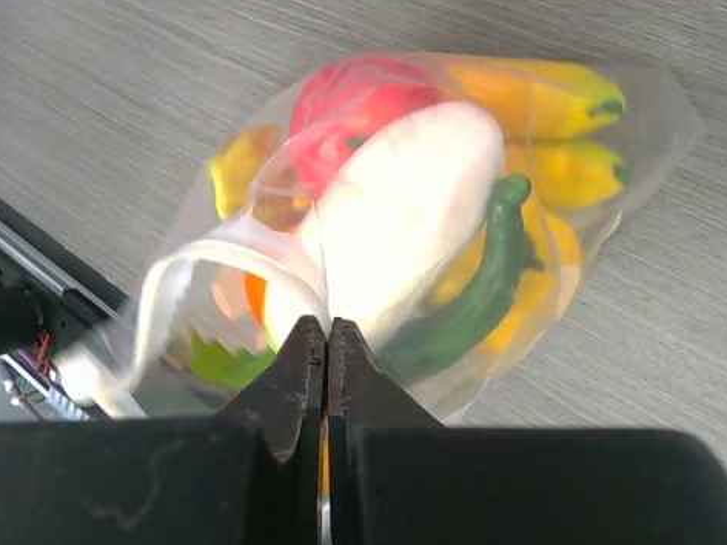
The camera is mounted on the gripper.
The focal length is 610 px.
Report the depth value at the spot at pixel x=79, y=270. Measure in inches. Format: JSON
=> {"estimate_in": 21.8}
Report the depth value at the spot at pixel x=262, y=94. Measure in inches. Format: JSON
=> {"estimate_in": 16.7}
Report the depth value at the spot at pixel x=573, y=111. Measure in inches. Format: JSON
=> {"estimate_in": 12.2}
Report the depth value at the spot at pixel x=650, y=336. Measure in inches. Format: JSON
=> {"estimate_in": 13.5}
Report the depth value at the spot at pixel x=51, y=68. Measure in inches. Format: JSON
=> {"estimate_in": 20.3}
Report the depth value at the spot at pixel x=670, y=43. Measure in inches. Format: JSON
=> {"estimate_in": 12.2}
